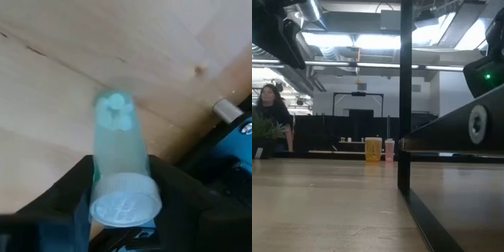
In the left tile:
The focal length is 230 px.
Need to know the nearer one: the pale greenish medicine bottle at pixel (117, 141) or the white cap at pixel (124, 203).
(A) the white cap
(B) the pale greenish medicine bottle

A

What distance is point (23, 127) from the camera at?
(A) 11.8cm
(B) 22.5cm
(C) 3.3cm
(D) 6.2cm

A

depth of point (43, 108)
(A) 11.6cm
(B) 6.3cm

A

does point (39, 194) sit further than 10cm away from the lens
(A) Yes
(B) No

A

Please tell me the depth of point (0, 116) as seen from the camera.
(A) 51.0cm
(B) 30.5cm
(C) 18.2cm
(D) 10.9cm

D

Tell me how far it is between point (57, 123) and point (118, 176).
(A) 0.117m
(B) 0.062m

B

